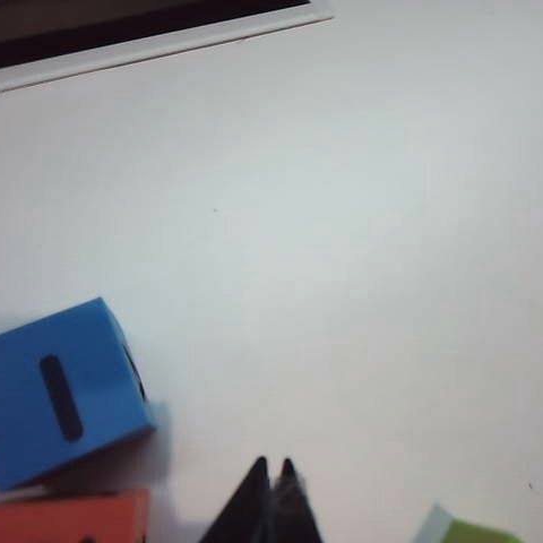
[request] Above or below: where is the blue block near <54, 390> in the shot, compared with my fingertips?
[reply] Above
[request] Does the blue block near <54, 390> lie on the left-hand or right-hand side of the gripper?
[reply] Left
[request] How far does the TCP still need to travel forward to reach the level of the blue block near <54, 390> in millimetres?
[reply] Around 72 millimeters
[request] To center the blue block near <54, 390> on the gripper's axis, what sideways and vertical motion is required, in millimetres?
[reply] 85 millimeters to the left / 44 millimeters down
